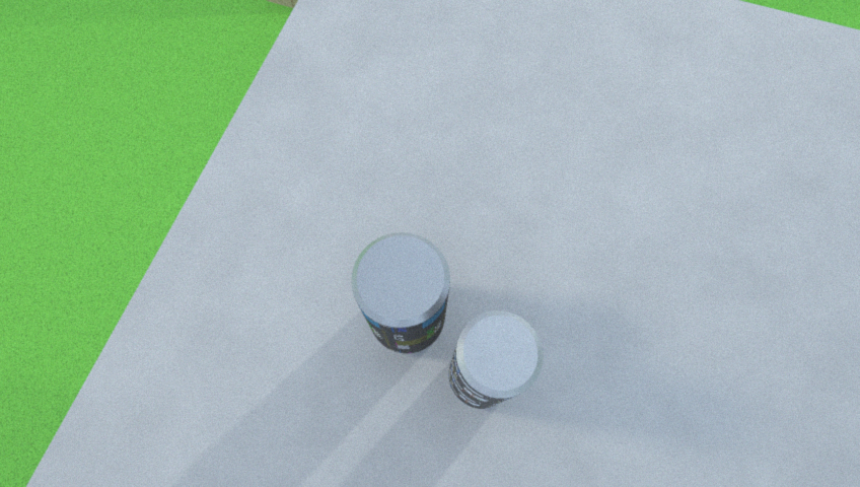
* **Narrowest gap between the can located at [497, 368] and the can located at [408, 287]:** 0.021m
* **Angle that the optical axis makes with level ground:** 69°
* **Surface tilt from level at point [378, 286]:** 0°
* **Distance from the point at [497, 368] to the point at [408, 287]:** 0.077m
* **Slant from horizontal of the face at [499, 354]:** 0°
